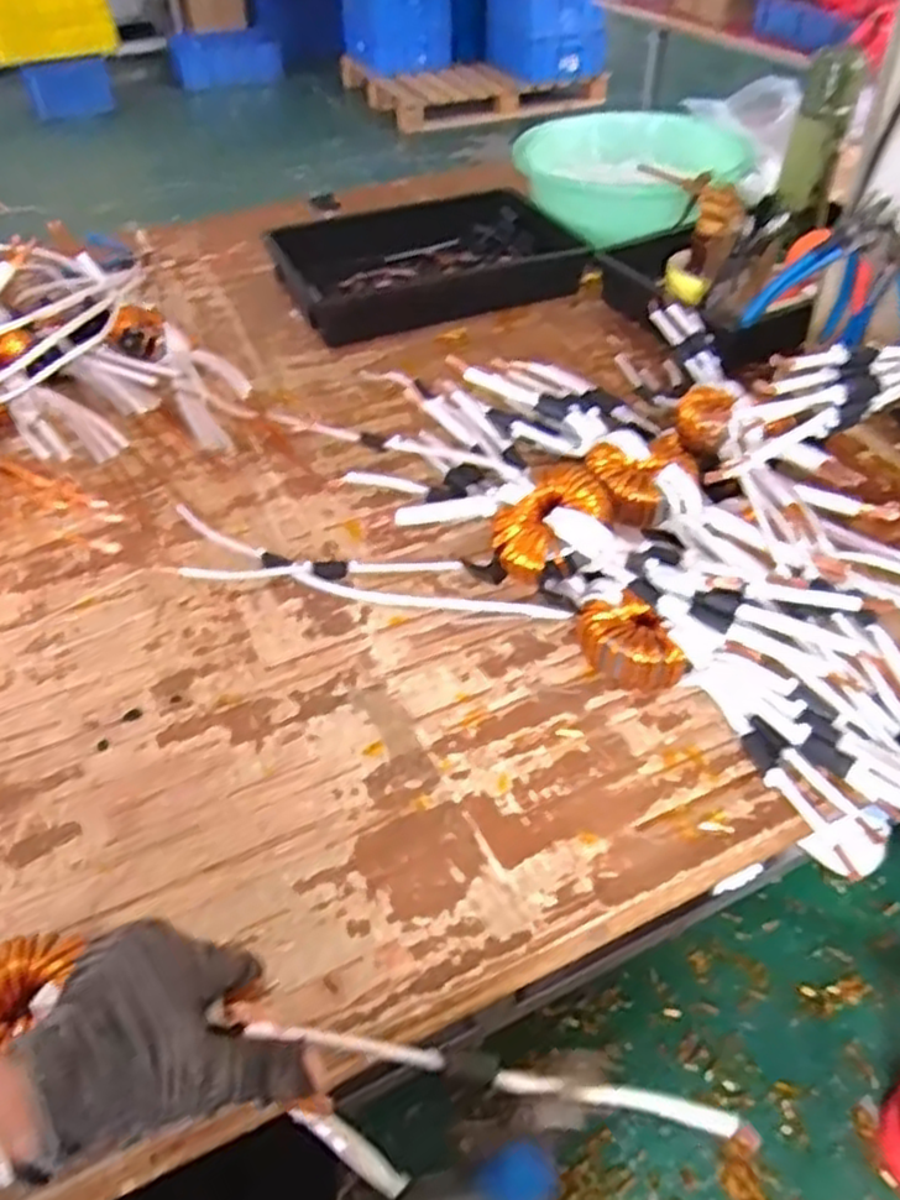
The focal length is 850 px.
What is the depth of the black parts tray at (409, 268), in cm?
112.4
